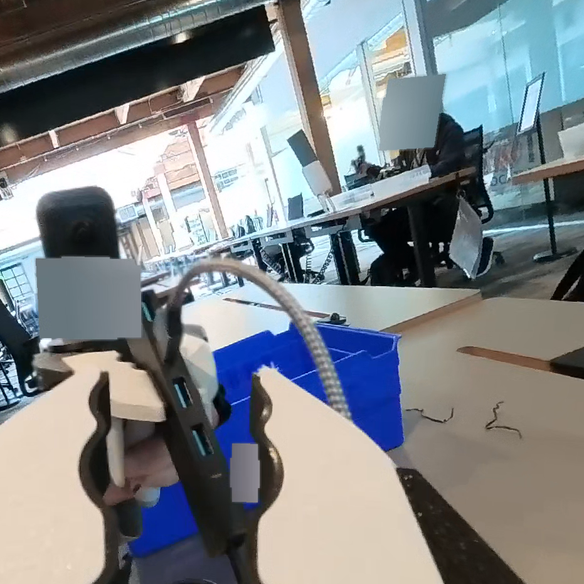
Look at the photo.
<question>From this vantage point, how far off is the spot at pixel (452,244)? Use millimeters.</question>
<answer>About 3781 mm.</answer>
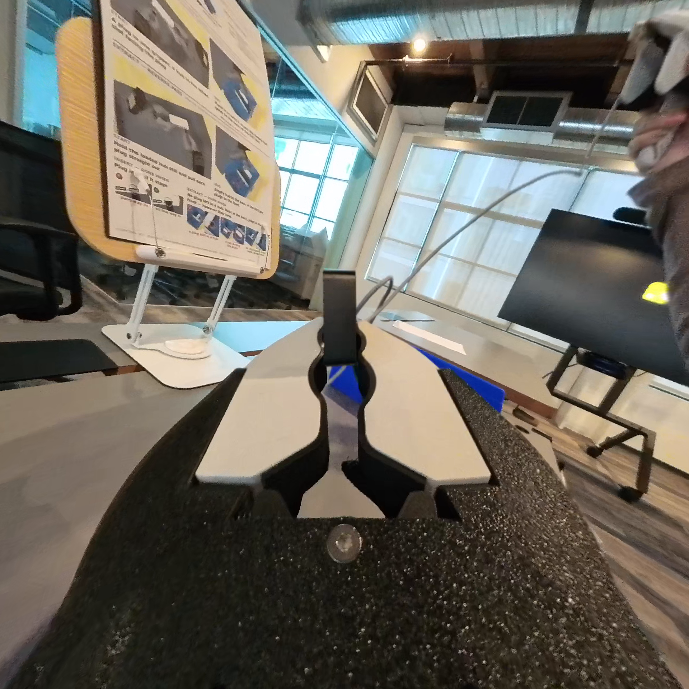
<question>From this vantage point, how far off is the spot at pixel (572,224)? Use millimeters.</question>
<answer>About 2325 mm.</answer>
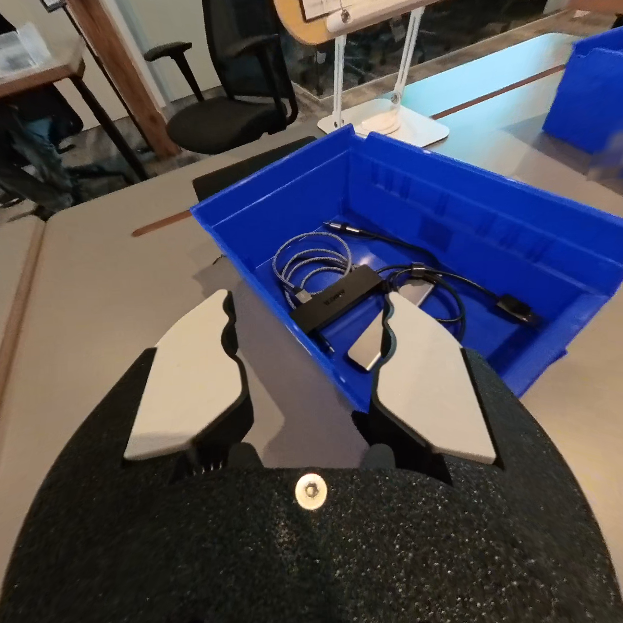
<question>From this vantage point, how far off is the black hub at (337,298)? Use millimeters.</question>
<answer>About 269 mm.</answer>
